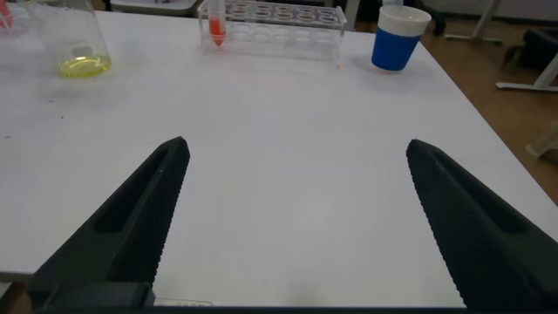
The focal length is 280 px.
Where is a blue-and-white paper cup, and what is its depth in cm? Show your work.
Pixel: (404, 21)
Edges: (376, 34), (417, 41)
Span in pixels = sqrt((417 - 376)**2 + (41 - 34)**2) = 42 px
True span ~ 6.2 cm
Distance = focal length * true span / span in pixels = 280 * 6.2 / 42 = 41.3 cm
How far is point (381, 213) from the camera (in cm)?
27.8
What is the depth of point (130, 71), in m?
0.434
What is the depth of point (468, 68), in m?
2.228
